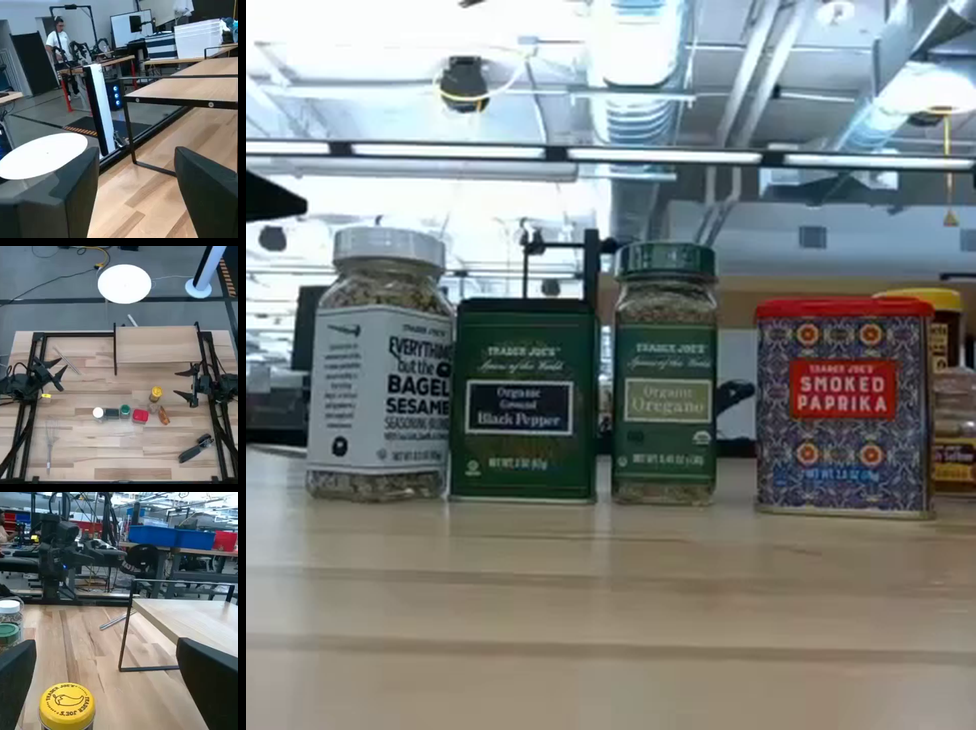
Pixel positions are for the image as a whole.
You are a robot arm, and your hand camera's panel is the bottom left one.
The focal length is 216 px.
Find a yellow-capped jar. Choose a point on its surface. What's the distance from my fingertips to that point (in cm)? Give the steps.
Where the fingertips would meet: pixel (108, 648), depth ≈ 10.9 cm
Yellow-capped jar: pixel (67, 707), depth ≈ 18.0 cm
Forward = object depth - fingertip depth = 18.0 - 10.9 = 7.1 cm
Right of the fingertips ≈ -2.7 cm
Down from the fingertips ≈ 6.2 cm
Total distance = sqrt(forward^2 + right^2 + down^2) = sqrt(7.1^2 + (-2.7)^2 + 6.2^2) = 9.8 cm
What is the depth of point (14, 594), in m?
0.750
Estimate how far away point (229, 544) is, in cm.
293.4
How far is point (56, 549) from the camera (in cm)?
56.9
